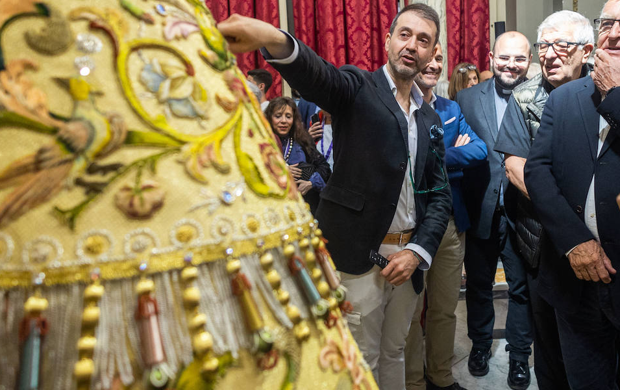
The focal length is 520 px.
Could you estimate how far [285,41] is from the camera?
3.59ft

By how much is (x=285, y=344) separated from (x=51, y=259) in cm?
18

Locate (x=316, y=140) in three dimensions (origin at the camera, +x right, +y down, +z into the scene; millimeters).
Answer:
(49, -385, 3709)

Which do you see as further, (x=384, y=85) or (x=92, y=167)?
(x=384, y=85)

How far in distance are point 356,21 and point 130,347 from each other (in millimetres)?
4868

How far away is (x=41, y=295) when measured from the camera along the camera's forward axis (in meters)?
0.34

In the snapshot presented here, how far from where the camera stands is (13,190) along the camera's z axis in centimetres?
35

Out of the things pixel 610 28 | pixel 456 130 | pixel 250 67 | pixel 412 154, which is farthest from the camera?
pixel 250 67

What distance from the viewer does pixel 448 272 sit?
8.86 ft

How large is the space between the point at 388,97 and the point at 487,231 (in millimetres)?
1240

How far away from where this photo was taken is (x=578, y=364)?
1815 mm

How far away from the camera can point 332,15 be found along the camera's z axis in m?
4.85

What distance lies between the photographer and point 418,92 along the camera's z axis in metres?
2.19

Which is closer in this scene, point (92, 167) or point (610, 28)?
point (92, 167)

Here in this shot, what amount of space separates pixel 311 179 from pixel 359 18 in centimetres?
247

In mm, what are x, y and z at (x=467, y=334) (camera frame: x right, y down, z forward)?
(1031, 912, 3380)

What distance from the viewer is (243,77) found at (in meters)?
0.51

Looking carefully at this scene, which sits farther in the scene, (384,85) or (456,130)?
(456,130)

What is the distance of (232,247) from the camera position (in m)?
0.39

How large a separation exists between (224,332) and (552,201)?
1680mm

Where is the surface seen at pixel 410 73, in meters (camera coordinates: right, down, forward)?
(0.40, -0.48, 2.07)

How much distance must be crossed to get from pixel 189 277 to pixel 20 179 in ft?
0.41

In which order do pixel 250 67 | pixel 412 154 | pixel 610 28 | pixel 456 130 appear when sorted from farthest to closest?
pixel 250 67, pixel 456 130, pixel 412 154, pixel 610 28
